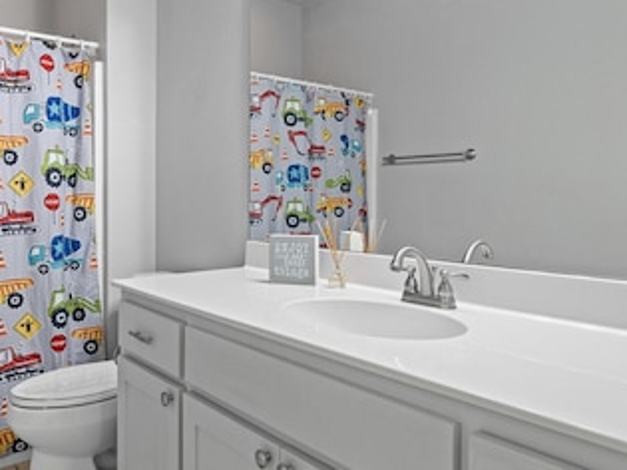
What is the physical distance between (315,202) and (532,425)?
1162 millimetres

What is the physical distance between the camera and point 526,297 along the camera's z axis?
48.9 inches

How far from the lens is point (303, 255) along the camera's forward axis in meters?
1.63

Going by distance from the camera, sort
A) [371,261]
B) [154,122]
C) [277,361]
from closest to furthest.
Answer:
[277,361], [371,261], [154,122]

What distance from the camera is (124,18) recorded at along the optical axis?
2.35 m

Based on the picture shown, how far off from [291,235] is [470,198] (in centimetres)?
56

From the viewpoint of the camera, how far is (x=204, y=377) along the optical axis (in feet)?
4.06

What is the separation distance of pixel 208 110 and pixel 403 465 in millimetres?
1667

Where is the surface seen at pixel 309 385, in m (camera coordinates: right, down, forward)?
(-0.01, 0.26, 0.98)

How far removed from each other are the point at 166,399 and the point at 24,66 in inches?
63.1

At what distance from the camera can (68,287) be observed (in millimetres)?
2310

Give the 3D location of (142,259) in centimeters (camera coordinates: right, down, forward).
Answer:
(-79, 11, 248)

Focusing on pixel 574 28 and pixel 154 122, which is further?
pixel 154 122

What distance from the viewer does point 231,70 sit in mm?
2038

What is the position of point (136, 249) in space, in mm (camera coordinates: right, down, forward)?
(-812, 66, 2451)

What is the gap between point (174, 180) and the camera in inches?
93.1

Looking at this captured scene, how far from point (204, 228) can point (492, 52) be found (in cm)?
130

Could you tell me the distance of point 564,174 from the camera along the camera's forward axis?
1.20 m

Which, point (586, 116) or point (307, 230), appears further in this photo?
point (307, 230)

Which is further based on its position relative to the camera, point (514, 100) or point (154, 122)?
point (154, 122)

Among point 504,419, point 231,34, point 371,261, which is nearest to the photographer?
point 504,419

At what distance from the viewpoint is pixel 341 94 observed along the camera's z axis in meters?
1.66

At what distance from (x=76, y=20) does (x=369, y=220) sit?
1.90m
